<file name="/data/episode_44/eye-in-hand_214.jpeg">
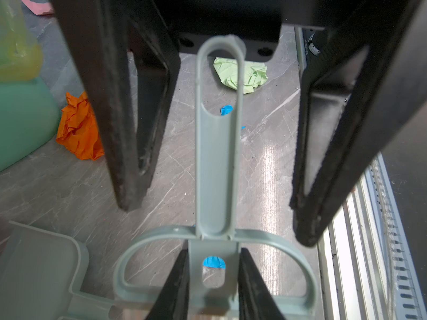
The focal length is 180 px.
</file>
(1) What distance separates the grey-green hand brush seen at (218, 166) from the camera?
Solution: 7.9 cm
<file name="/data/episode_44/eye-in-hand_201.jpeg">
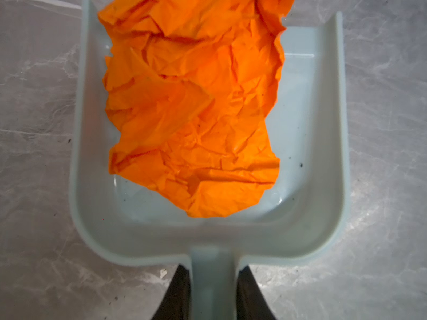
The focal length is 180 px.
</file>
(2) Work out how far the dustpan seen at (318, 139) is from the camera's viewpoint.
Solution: 9.6 cm
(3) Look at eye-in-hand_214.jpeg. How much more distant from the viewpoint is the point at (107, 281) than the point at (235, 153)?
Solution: 15.3 cm
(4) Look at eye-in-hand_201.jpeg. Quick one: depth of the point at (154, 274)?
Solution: 15.4 cm
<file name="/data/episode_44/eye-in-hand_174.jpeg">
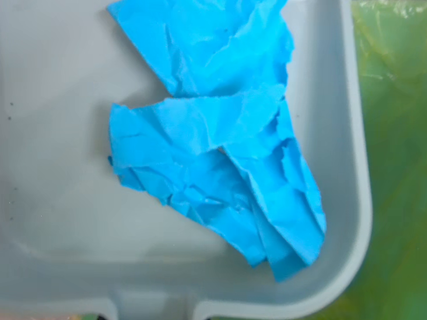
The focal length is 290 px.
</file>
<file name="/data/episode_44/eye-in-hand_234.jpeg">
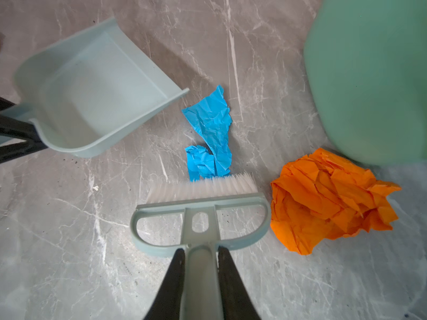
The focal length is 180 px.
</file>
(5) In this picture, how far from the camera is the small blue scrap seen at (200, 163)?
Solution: 22.0 cm
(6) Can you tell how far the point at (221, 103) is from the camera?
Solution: 23.5 cm
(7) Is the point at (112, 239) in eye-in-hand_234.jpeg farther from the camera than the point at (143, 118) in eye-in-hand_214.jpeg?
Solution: yes
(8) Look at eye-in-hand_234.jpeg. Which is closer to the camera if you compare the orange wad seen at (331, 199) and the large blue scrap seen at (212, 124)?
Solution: the orange wad
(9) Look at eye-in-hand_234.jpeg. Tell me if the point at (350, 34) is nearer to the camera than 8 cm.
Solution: no
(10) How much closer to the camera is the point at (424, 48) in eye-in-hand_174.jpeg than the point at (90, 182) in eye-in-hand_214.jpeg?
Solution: 7.9 cm
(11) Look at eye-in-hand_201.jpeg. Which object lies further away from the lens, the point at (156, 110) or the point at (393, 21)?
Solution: the point at (393, 21)
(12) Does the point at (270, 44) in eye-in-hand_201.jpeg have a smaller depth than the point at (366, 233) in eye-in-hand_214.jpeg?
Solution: yes
